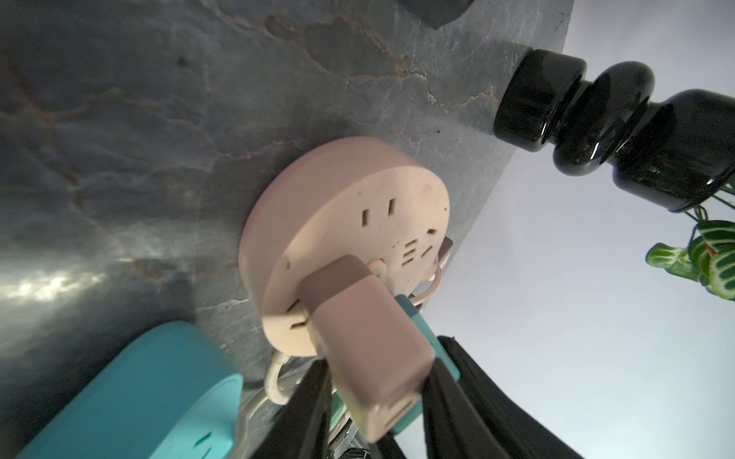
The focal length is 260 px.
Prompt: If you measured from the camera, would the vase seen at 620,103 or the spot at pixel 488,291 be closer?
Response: vase seen at 620,103

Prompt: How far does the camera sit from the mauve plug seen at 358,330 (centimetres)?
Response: 8.3

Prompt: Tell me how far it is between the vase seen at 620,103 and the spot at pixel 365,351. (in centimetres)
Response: 29.4

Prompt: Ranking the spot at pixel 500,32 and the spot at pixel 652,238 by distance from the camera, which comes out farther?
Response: spot at pixel 652,238

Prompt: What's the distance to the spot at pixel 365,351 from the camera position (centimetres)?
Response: 7.9

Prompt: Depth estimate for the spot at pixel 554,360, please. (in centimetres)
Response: 52.8

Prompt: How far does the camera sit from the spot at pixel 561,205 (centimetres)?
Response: 49.5

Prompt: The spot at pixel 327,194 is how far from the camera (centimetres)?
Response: 8.8

